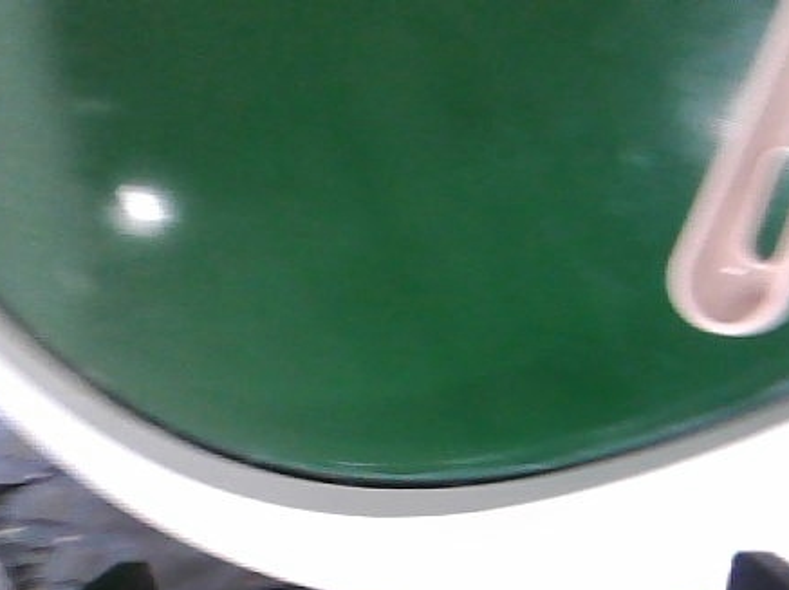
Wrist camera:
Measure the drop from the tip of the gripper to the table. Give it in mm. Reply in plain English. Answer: I'd estimate 227mm.
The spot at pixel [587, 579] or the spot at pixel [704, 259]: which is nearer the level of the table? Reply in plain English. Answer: The spot at pixel [587, 579] is lower.
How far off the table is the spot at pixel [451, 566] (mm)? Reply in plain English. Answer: It's 35mm up.
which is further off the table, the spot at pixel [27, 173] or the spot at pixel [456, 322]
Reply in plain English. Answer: It's the spot at pixel [27, 173].
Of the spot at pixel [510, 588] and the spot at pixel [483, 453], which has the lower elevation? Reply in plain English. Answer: It's the spot at pixel [483, 453].
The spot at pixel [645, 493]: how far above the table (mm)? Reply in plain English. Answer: Its height is 34mm.
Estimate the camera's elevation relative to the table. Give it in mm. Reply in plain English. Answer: It's 293mm up.
